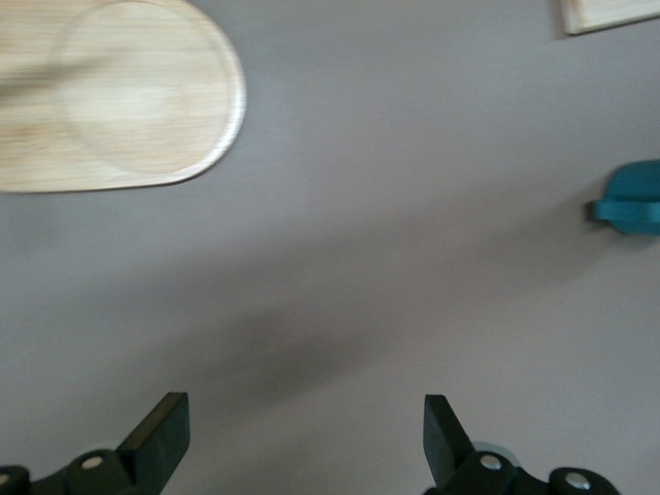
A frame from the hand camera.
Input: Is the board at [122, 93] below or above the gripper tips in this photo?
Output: Above
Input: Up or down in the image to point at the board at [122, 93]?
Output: Up
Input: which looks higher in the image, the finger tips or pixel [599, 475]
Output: The finger tips
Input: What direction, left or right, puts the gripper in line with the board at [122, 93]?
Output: Left
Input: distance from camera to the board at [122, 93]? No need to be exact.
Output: Approximately 282 mm
